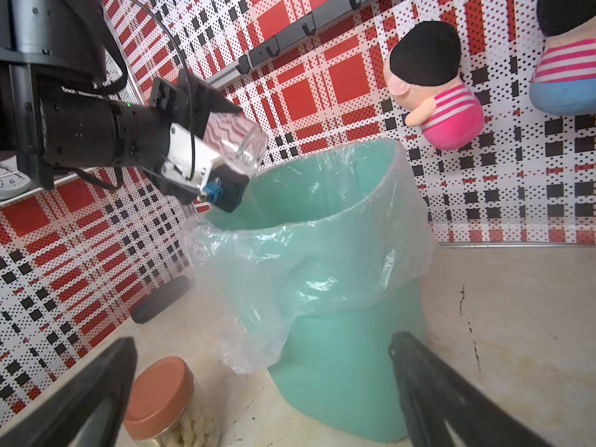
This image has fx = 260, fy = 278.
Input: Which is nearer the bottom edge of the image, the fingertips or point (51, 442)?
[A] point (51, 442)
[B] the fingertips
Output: [A]
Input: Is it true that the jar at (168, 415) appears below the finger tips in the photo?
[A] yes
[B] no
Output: [A]
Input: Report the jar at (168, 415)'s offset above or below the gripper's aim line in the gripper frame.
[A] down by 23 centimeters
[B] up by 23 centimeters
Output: [A]
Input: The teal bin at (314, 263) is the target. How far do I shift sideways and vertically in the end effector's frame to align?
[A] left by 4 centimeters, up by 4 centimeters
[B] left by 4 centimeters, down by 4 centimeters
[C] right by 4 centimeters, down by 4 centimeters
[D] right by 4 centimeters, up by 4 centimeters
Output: [C]
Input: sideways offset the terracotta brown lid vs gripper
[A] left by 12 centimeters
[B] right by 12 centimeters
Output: [A]
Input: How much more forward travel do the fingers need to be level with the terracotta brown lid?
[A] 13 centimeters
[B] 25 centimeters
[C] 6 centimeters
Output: [A]
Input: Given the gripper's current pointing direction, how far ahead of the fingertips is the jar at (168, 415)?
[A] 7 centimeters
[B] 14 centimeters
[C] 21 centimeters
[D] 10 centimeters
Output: [D]
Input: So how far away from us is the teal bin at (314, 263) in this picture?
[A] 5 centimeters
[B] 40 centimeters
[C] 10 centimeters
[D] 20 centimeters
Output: [D]
